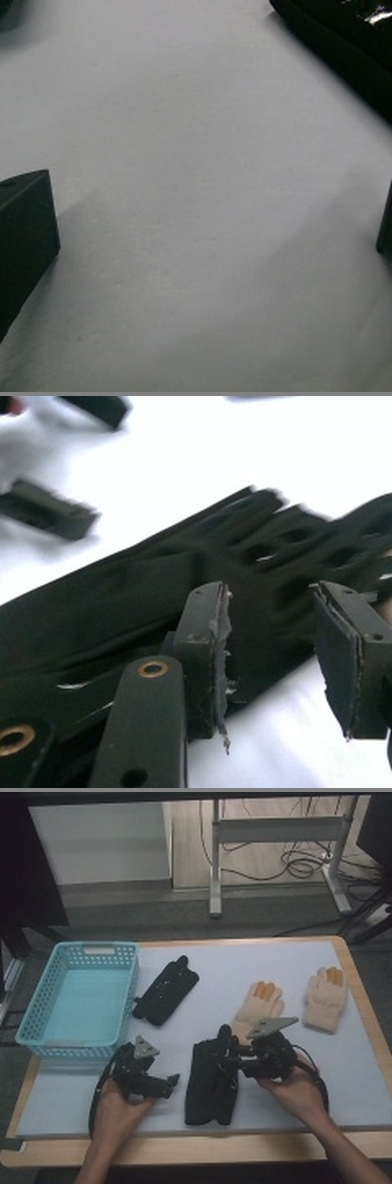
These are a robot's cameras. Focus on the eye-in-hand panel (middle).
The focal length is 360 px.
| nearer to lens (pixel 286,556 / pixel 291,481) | pixel 286,556 |
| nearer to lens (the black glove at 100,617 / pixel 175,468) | the black glove at 100,617 |
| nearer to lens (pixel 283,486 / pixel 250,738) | pixel 250,738 |
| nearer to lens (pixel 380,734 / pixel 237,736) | pixel 380,734 |
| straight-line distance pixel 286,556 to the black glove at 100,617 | 4 in |
